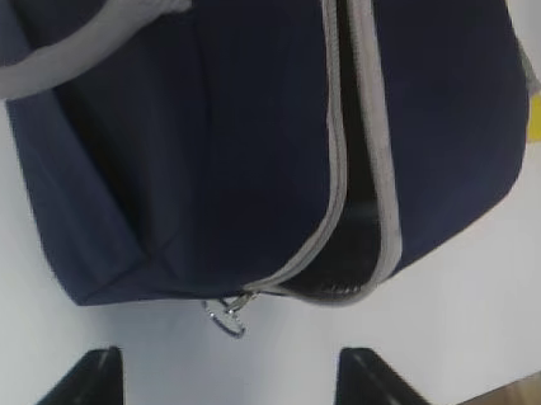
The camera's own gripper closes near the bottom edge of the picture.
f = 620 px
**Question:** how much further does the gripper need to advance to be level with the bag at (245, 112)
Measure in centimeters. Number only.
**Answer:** 8.2

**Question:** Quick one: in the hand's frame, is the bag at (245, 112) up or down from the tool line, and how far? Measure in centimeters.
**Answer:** up: 3.9

